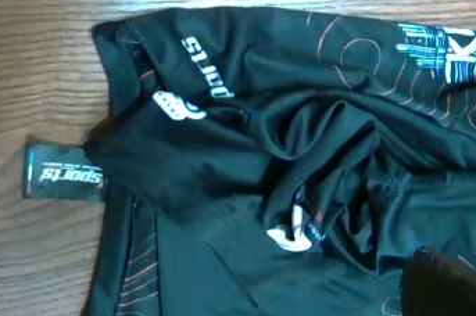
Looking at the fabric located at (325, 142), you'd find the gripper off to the left in this shot.
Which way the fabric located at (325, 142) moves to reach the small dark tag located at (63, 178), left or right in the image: left.
